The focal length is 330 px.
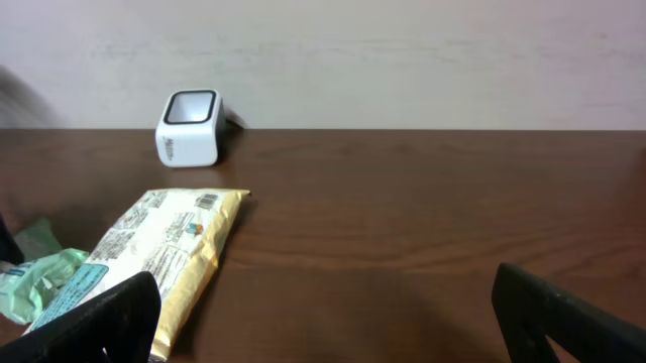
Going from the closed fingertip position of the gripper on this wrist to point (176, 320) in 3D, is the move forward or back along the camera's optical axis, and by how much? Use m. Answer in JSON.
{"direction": "forward", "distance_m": 0.145}

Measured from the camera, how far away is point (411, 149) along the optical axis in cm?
52.2

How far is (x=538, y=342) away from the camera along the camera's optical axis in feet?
0.27

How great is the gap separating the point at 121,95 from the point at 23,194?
23.2 cm

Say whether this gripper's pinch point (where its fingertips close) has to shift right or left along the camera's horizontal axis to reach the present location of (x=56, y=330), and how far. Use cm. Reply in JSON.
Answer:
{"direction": "left", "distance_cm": 5.3}

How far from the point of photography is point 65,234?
1.216 feet

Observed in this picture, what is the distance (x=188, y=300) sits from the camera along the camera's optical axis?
0.26 metres

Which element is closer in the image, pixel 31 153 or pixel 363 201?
pixel 363 201

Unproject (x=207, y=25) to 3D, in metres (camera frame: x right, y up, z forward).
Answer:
(-0.179, 0.246, 0.518)

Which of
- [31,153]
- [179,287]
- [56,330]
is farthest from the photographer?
[31,153]

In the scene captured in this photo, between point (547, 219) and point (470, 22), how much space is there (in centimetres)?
30.7

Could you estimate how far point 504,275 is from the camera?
90mm

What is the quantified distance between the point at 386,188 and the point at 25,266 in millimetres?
376

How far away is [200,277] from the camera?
0.28 metres

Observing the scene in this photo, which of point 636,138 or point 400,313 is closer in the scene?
point 400,313

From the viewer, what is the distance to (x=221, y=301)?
28.7cm

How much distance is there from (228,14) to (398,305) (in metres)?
0.48

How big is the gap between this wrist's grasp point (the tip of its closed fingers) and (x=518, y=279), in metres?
0.05

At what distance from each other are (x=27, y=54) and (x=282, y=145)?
0.47 meters

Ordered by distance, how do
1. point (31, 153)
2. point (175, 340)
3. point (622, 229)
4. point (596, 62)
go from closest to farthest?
point (175, 340)
point (622, 229)
point (596, 62)
point (31, 153)

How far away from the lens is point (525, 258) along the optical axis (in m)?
0.32

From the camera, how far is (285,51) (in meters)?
0.53

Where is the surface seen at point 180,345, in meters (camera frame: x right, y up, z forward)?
(-0.109, -0.129, 0.253)

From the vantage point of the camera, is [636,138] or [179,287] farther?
[636,138]

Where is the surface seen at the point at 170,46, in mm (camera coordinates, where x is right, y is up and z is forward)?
(-249, 221, 540)

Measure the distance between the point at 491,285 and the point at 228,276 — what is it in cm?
24.1

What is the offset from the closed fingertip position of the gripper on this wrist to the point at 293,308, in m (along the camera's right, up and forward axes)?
(-0.023, -0.074, 0.184)
